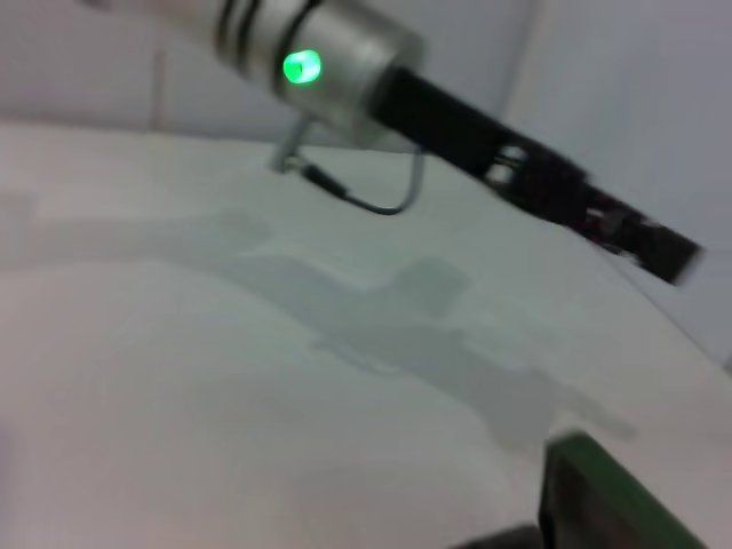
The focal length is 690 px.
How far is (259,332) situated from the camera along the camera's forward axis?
454mm

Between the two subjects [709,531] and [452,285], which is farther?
[452,285]

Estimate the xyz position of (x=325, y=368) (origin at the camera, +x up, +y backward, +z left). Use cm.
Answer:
(-5.8, -43.7, 3.1)

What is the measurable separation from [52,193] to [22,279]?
0.366 ft

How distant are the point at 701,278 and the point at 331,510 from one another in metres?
0.333

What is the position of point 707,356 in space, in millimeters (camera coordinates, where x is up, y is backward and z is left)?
(-59, -518, -247)

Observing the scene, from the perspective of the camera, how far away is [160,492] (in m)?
0.334

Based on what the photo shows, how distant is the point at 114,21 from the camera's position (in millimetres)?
604

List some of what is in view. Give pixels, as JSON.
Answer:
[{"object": "green case", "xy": [606, 491]}]

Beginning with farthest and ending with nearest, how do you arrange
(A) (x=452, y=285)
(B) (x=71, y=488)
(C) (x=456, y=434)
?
(A) (x=452, y=285), (C) (x=456, y=434), (B) (x=71, y=488)

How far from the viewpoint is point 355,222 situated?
1.955 ft

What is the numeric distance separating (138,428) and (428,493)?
0.513 ft

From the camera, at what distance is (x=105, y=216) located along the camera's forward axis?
52.7 cm

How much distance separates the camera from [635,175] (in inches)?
22.49

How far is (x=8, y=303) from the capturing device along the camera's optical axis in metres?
0.427

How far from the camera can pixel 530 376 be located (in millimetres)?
469

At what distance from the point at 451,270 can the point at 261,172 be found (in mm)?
206

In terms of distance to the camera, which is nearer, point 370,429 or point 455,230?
point 370,429
